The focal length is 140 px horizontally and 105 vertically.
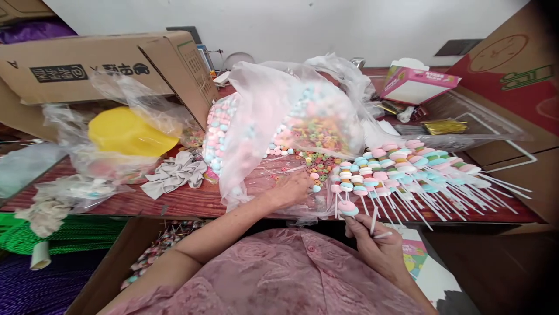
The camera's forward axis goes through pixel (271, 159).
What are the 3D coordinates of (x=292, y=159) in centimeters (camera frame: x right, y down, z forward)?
(6.9, 0.1, 44.0)

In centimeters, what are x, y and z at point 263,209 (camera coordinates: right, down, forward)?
(-1.6, 12.9, 26.5)

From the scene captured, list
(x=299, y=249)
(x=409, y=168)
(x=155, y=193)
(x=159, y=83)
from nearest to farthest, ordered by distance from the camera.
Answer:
(x=299, y=249), (x=409, y=168), (x=159, y=83), (x=155, y=193)

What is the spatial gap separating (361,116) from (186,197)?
2.054ft

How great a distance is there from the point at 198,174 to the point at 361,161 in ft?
1.50

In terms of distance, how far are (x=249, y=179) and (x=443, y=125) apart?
2.170ft

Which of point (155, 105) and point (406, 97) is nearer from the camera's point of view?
point (155, 105)

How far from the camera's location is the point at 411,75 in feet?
1.36

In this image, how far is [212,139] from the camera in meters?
0.41

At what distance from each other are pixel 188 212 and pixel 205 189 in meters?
0.08

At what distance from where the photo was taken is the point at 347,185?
347mm

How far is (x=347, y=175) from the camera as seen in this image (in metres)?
0.36

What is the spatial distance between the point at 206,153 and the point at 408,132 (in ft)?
2.15

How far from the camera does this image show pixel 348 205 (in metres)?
0.23

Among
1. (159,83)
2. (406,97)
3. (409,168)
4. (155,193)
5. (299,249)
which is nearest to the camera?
(299,249)

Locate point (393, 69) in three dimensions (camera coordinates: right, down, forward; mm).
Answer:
(450, -436, 506)

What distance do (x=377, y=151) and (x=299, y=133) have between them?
0.21 metres

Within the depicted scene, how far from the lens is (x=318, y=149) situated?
391 mm

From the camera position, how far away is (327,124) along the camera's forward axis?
0.43m

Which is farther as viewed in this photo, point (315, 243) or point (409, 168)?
point (409, 168)

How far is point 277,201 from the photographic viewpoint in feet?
0.88

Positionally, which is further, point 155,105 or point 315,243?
point 155,105

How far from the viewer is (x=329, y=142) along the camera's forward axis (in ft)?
1.31
